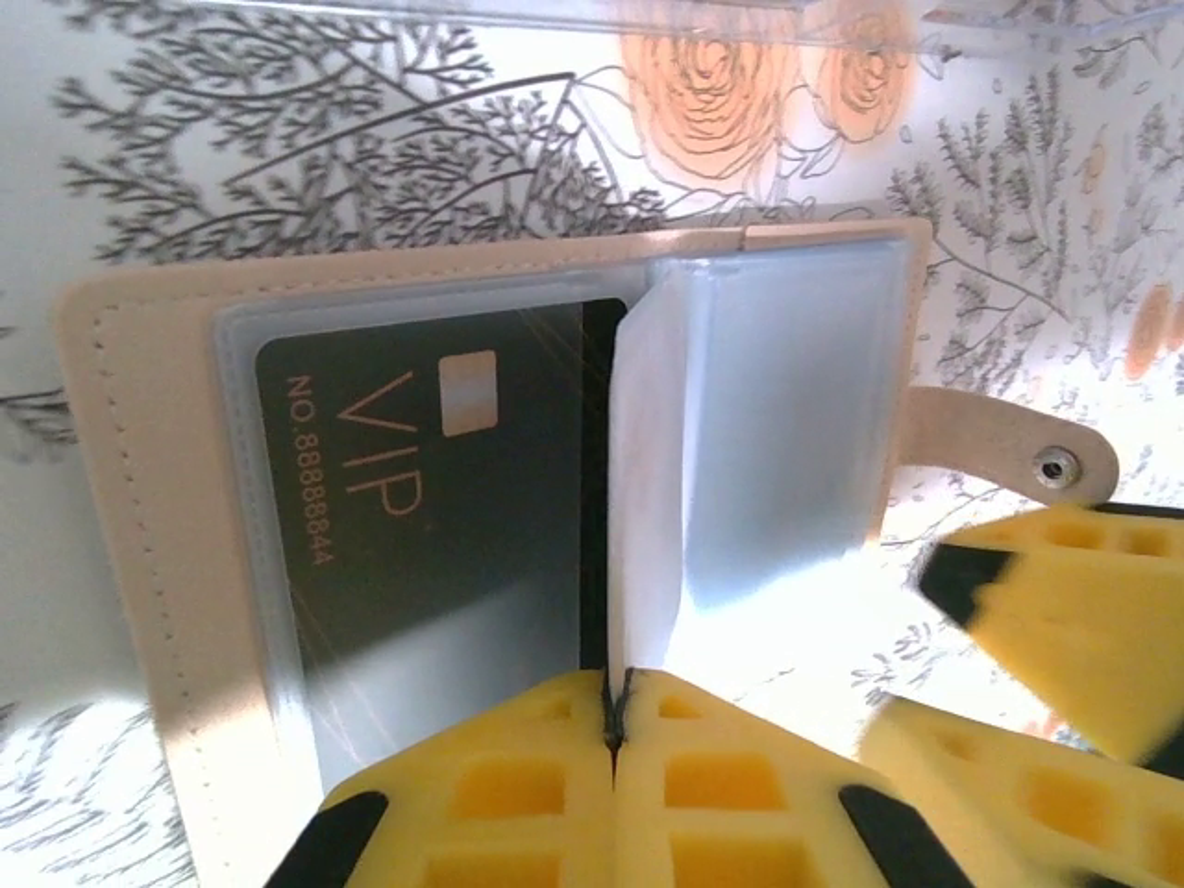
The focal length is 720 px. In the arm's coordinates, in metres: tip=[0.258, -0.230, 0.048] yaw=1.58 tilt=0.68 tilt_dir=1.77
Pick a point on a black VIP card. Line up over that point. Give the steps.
Black VIP card: at (437, 448)
Spot straight below the gripper: (493, 611)
Offset right in the image ≈ -0.007 m
Offset up in the image ≈ 0.029 m
Image right, in the arm's axes = (cos(yaw), sin(yaw)) = (cos(1.58), sin(1.58)) = (-0.009, 1.000)
Image up, in the arm's axes = (-sin(yaw), cos(yaw)) = (-1.000, -0.009)
Move = offset right × image right + offset up × image up = -0.007 × (-0.009, 1.000) + 0.029 × (-1.000, -0.009) = (-0.029, -0.007) m
New position = tip + move = (0.258, -0.230) + (-0.029, -0.007) = (0.229, -0.237) m
Distance to move = √((-0.029)² + (-0.007)²) = 0.030 m
Already lined up (within 0.02 m)? 0.030 ≥ 0.02, so no
